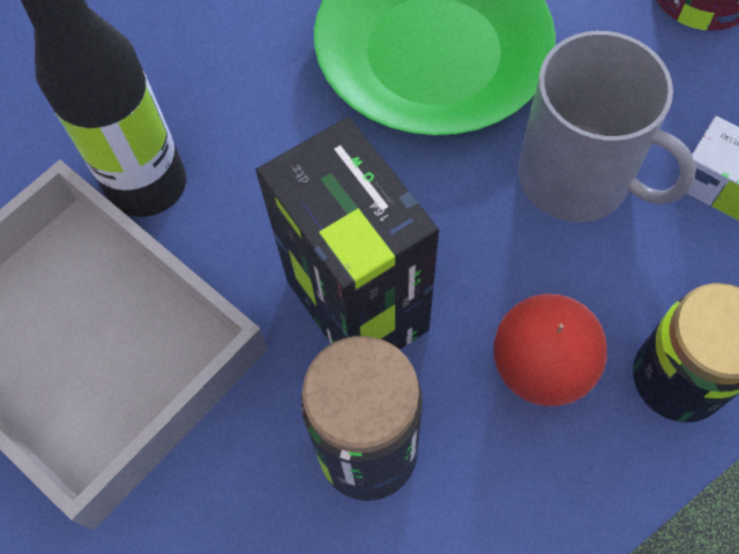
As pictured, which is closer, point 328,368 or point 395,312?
point 328,368

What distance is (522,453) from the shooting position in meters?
0.565

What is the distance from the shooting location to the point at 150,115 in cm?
56.5

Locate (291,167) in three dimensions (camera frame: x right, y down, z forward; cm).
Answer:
(-4.3, -6.0, 47.8)

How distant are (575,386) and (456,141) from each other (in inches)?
8.91

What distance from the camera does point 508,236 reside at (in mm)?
630

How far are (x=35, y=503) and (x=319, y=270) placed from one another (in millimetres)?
250

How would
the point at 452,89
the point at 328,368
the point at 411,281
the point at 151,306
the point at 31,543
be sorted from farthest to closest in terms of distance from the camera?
the point at 452,89, the point at 151,306, the point at 31,543, the point at 411,281, the point at 328,368

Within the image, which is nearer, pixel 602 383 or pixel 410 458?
pixel 410 458

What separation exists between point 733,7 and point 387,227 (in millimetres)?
394

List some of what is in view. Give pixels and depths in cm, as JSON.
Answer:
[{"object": "jar", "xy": [363, 416], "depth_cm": 43.2}, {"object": "plate", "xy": [434, 59], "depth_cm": 69.2}, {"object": "tray", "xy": [79, 342], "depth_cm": 60.2}]

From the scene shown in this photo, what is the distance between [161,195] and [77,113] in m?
0.112

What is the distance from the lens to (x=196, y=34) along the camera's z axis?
0.713 metres

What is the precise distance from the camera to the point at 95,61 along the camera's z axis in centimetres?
50.3

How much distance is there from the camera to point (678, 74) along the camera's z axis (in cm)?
68.5

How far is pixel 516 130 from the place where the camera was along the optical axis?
667 mm

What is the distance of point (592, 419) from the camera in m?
0.572

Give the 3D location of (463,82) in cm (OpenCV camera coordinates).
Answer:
(7.4, -15.3, 68.2)
